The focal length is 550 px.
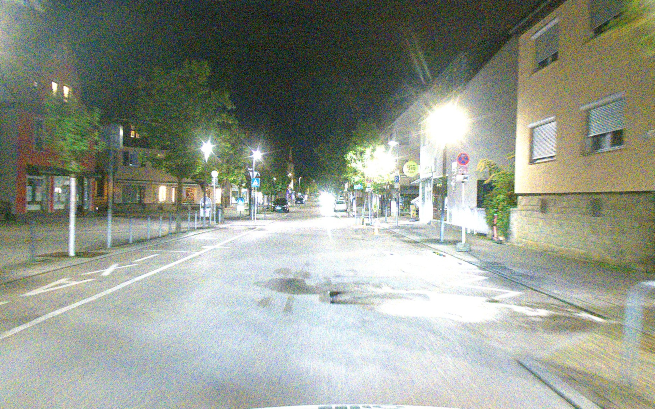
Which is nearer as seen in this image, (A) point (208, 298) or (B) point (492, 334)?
(B) point (492, 334)

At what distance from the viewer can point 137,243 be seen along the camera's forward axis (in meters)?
19.2

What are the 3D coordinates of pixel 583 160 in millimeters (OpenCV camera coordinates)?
(6968, -1077, 15323)

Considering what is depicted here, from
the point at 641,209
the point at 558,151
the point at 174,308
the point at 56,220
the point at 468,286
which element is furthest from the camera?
the point at 56,220

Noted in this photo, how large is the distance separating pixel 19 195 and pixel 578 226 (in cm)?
2962

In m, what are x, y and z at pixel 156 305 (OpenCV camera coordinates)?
(-2.67, 1.50, 8.31)

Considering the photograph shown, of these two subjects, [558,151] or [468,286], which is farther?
[558,151]

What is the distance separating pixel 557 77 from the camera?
17.1 meters

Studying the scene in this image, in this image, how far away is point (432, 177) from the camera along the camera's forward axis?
3621 cm

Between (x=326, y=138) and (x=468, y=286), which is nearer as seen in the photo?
(x=468, y=286)

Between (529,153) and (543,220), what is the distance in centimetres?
249

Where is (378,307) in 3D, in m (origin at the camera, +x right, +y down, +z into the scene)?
(0.67, 1.51, 8.23)

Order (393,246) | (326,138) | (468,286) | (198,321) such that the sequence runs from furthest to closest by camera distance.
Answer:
(326,138) > (393,246) > (468,286) > (198,321)

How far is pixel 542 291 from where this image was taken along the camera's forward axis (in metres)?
9.83

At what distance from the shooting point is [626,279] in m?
11.0

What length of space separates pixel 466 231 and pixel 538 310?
20.0 m

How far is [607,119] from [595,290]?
6.31 m

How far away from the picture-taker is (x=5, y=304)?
8.04 meters

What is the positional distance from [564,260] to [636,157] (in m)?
3.16

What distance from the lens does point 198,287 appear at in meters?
10.0

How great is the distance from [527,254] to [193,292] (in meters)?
10.6

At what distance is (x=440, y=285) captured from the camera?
10.5 meters

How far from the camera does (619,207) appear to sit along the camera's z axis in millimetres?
13491
